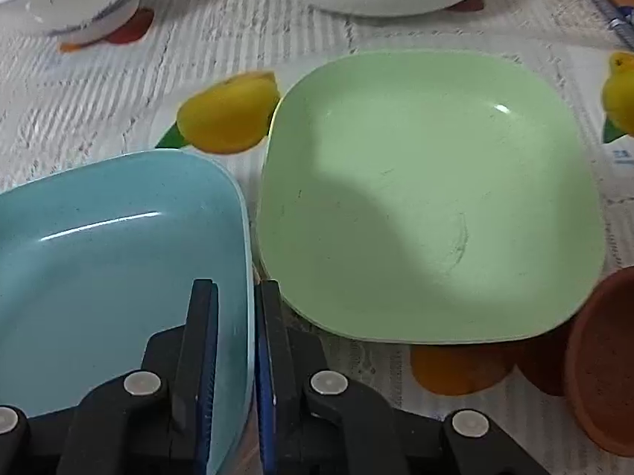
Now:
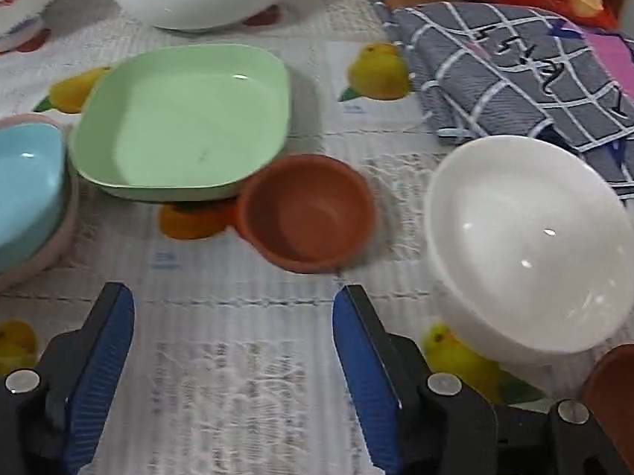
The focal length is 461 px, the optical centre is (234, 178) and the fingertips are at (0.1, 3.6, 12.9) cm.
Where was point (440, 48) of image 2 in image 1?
out of view
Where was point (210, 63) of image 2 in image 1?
[443, 83]
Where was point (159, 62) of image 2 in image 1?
[357, 75]
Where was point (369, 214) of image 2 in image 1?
out of view
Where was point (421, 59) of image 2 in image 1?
out of view
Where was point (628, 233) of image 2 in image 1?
out of view
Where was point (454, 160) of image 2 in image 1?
out of view
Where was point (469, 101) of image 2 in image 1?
out of view
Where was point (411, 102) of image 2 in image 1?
out of view
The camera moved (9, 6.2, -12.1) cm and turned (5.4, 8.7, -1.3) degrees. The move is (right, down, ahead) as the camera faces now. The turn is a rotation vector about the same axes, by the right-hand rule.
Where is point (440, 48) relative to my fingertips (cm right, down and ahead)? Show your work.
In image 1: out of view, so can't triangulate
Depth ~ 28.8 cm
Right of the camera ~ 14.3 cm
Down from the camera ~ -9.0 cm
From the fingertips = (right, down, depth) - fingertips = (14.3, -9.0, 28.8) - (0.1, 3.6, 12.9) = (14.2, -12.6, 15.9) cm
Would closing now pinch that exact spot? no
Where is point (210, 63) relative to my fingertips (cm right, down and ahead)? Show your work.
In image 1: (443, 83)
Lens distortion: too large to triangulate
Depth ~ 35.9 cm
Right of the camera ~ -1.9 cm
Down from the camera ~ -9.2 cm
From the fingertips = (right, down, depth) - fingertips = (-1.9, -9.2, 35.9) - (0.1, 3.6, 12.9) = (-2.0, -12.8, 23.0) cm
Would closing now pinch that exact spot? no
